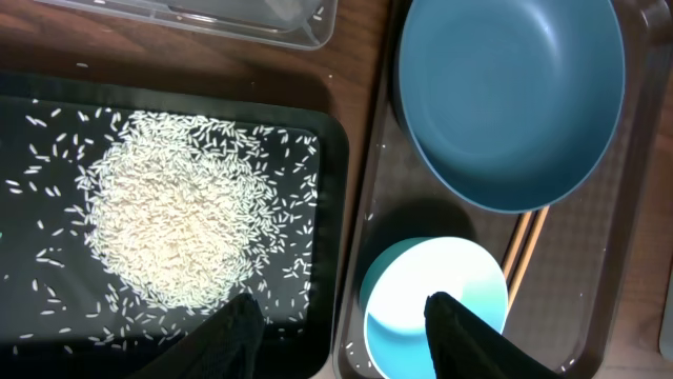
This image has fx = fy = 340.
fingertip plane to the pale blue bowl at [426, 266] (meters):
0.161
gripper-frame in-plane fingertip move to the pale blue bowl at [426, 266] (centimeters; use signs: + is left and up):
(-7.4, -11.3)
